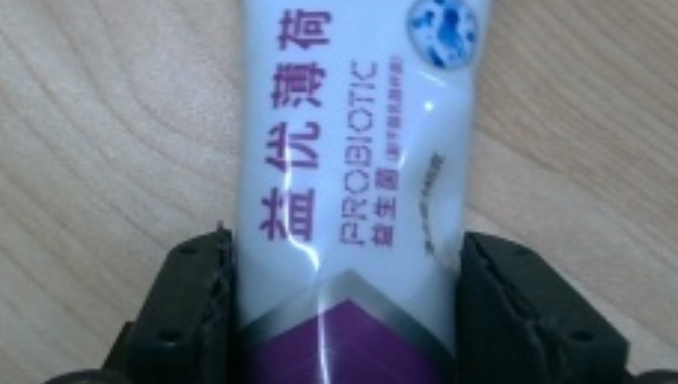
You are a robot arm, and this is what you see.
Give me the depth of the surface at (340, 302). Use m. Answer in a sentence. The surface at (340, 302) appears at a camera distance of 0.080 m.
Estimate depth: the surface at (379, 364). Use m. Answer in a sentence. From the viewpoint of this photo, the surface at (379, 364) is 0.079 m away.
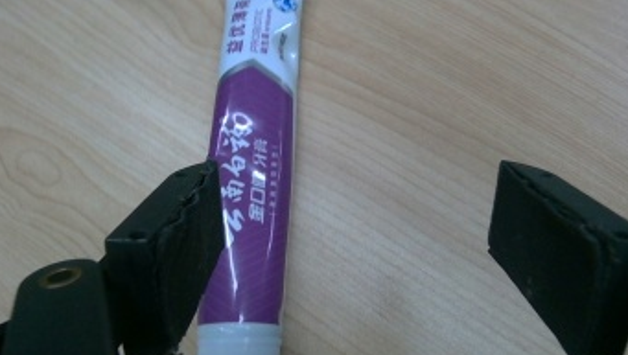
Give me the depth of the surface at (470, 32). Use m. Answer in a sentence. The surface at (470, 32) appears at a camera distance of 0.212 m.
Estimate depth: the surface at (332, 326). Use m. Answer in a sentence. From the viewpoint of this photo, the surface at (332, 326) is 0.159 m away.
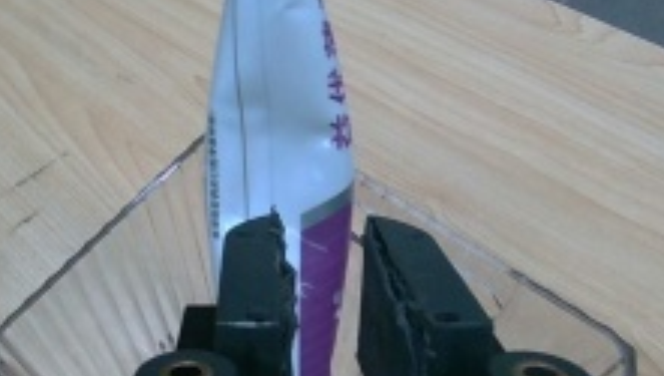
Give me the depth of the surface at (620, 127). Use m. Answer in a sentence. The surface at (620, 127) appears at a camera distance of 0.340 m.
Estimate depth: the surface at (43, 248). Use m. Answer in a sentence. From the viewpoint of this photo, the surface at (43, 248) is 0.278 m away.
